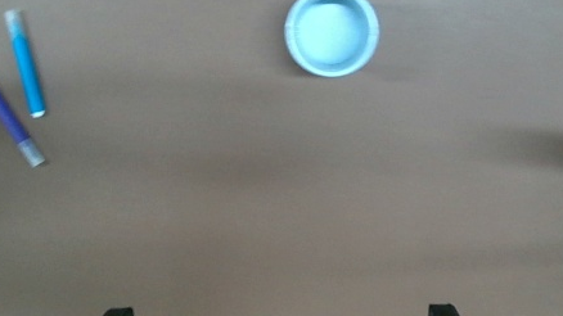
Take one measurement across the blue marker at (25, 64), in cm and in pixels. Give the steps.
Real size ~ 13.1 cm
Opposite edges: (12, 11), (38, 115)
Apparent size = sqrt((38 - 12)**2 + (115 - 11)**2) = 107 px
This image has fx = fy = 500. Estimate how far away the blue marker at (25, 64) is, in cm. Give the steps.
Distance from the camera = focal length * real size / apparent size = 500 * 13.1 / 107 = 61.2 cm
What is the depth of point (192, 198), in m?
0.649
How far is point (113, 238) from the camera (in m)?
0.668
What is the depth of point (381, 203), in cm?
63.7
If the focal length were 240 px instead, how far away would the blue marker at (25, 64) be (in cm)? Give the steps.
Distance from the camera = focal length * real size / apparent size = 240 * 13.1 / 107 = 29.4 cm
